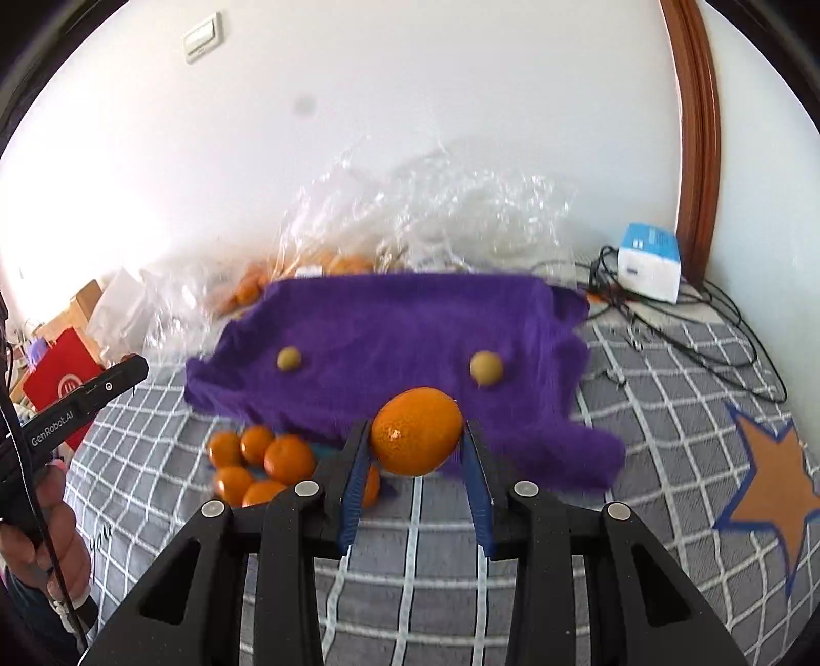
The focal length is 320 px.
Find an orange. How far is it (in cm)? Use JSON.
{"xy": [414, 433], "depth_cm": 10.2}
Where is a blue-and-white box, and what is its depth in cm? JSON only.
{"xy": [647, 255], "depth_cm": 29.5}
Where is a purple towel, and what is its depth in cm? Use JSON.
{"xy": [371, 338], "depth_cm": 32.2}
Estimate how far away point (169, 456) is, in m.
0.230
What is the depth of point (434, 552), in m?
0.161
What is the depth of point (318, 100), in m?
0.347
